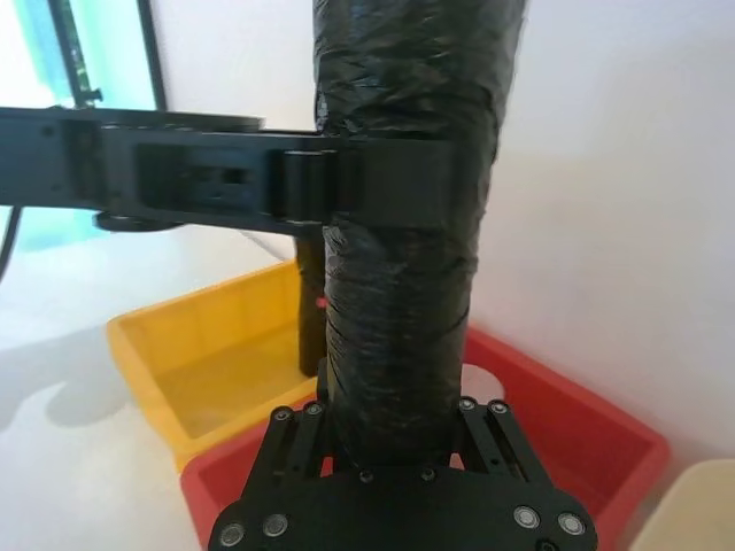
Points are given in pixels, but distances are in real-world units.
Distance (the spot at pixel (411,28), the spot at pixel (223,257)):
22.0 inches
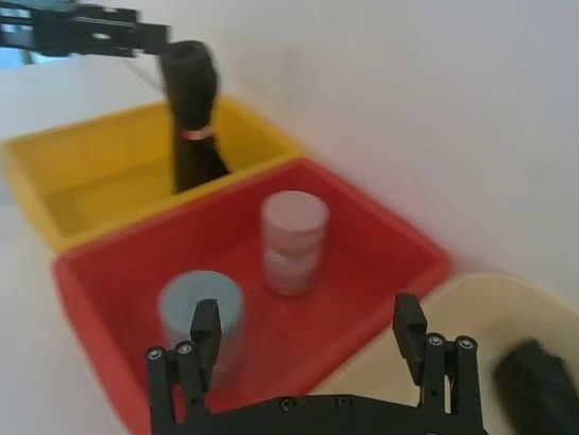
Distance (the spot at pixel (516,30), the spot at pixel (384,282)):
8.3 inches
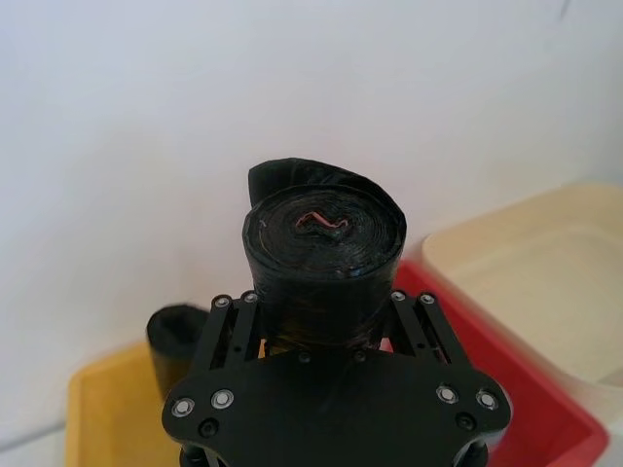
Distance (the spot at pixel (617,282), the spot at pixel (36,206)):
26.6 inches
